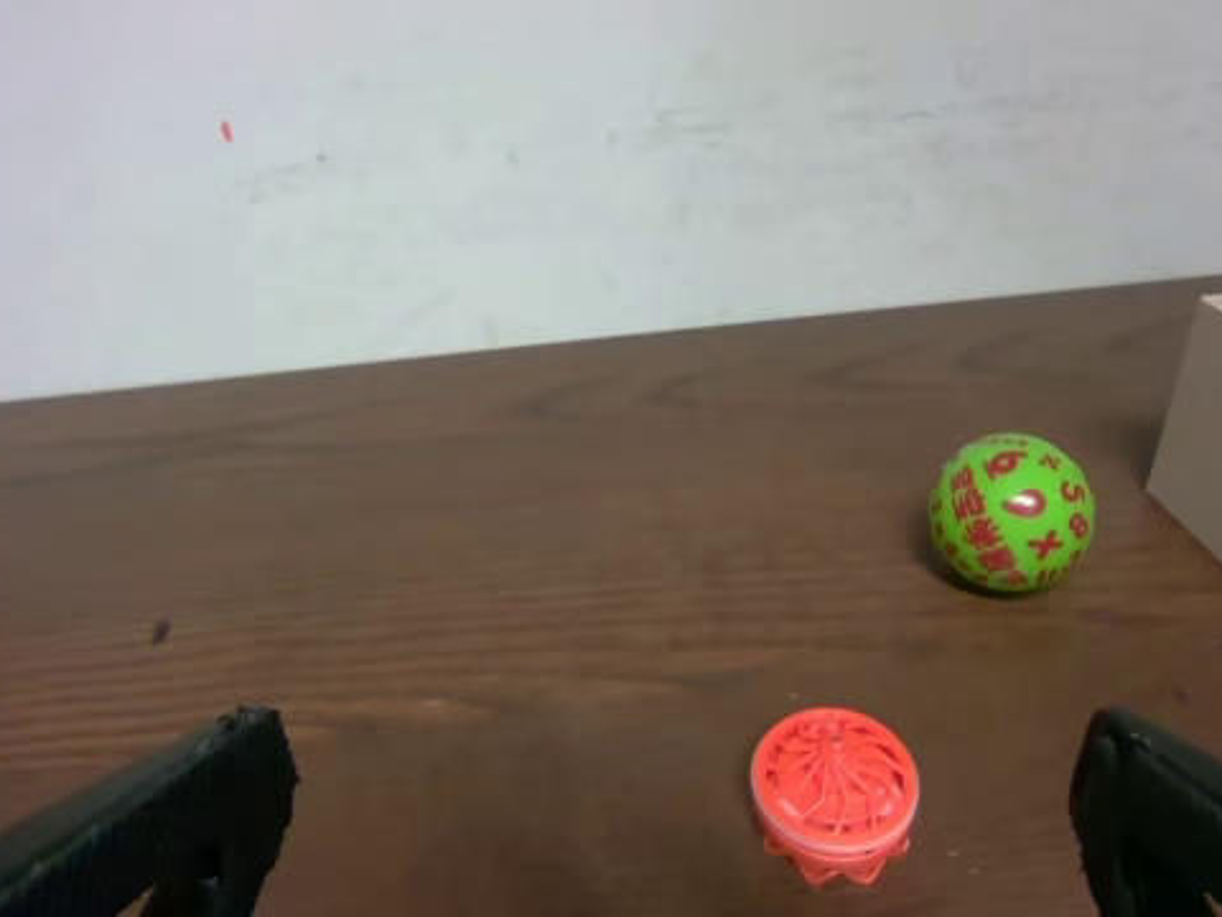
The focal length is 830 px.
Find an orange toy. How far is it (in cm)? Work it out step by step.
Location: (833, 767)
Opposite edges: (754, 796), (917, 796)
Apparent span = 917 - 754 = 163 px
Real span ≈ 5.0 cm
Depth = focal length × real span / apparent span = 830 × 5.0 / 163 = 25.5 cm
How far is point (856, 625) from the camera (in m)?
0.348
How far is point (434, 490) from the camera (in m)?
0.455
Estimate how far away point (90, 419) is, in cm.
55.8
